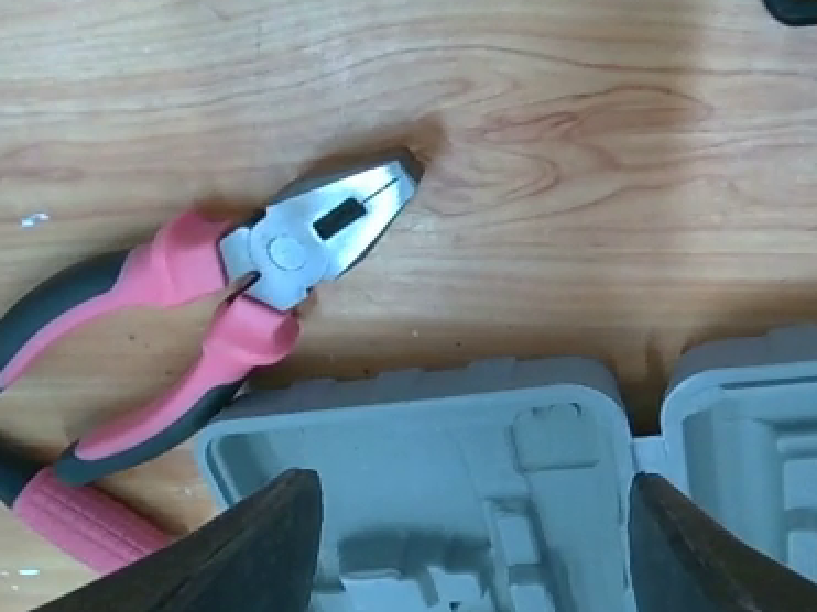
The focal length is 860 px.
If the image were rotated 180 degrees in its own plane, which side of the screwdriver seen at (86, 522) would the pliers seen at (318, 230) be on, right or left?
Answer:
Left.
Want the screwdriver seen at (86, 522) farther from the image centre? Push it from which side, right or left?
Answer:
Right.
